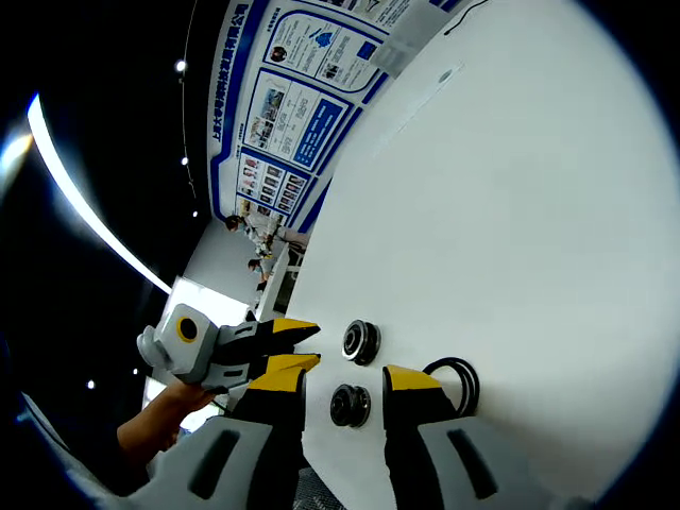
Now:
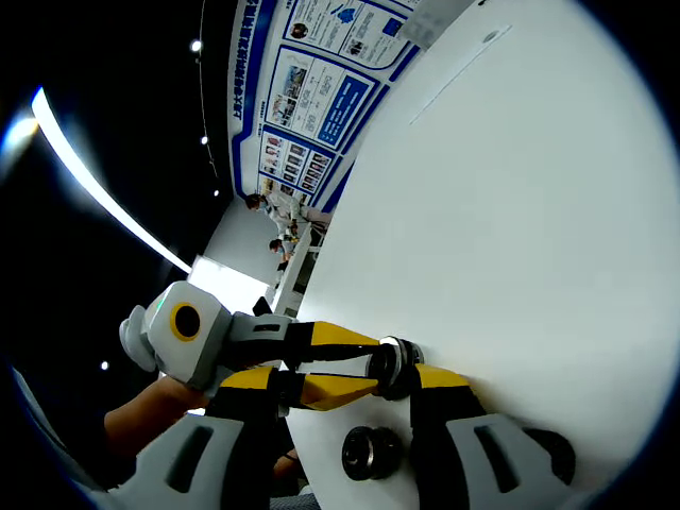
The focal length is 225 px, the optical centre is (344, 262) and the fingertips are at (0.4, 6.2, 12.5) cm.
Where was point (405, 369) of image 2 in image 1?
[368, 343]
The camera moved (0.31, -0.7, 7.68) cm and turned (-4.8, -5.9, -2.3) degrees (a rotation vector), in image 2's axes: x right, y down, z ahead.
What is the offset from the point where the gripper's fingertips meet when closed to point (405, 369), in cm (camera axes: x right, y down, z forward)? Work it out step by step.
Same point in image 1: (368, 343)
Lens distortion: too large to triangulate
Depth by eye ≈ 11.7 cm
Right of the camera ≈ 3.5 cm
Down from the camera ≈ 6.2 cm
Offset = (right, down, depth) - fingertips = (3.5, 6.2, 11.7) - (0.4, 6.2, 12.5) = (3.1, 0.0, -0.8) cm
Would closing now pinch that exact spot? maybe
